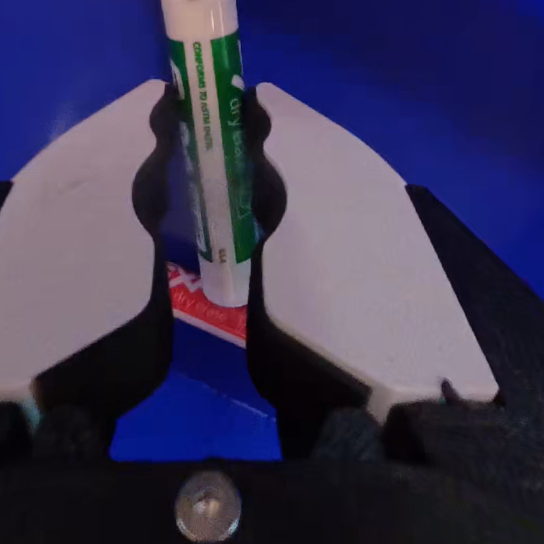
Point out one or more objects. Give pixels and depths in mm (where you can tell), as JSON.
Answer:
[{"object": "green-capped white marker", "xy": [197, 40], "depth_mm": 113}, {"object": "red marker", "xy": [205, 315]}]

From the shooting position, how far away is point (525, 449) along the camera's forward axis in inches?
2.70

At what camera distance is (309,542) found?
0.183ft

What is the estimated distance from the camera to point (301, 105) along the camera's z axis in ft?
0.367

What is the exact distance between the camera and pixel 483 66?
17.6 centimetres

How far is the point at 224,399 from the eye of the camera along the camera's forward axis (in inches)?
9.73

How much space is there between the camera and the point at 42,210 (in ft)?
0.280

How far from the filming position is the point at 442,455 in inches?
2.64
